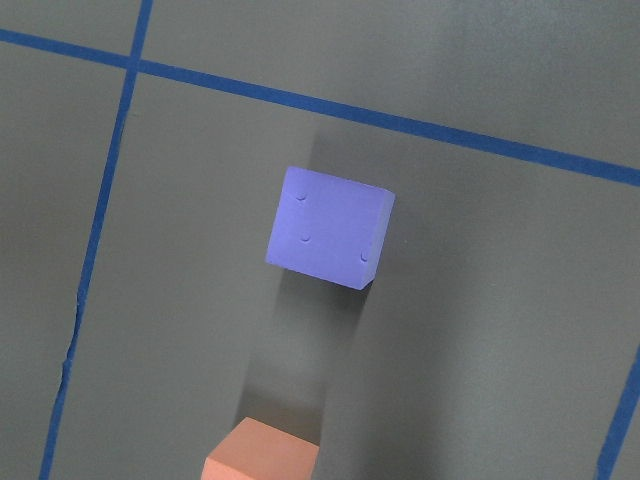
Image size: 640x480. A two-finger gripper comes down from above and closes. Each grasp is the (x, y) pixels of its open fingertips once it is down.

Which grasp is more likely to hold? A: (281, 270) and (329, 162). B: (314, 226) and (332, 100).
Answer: A

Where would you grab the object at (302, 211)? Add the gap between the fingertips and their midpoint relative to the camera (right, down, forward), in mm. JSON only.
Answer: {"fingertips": [[322, 284], [351, 166]], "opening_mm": 78, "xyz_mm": [11, -8, 296]}

